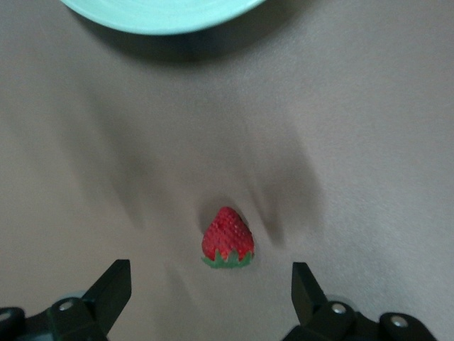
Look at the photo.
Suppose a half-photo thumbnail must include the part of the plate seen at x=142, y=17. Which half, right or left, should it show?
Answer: left
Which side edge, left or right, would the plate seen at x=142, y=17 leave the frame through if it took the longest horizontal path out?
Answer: right
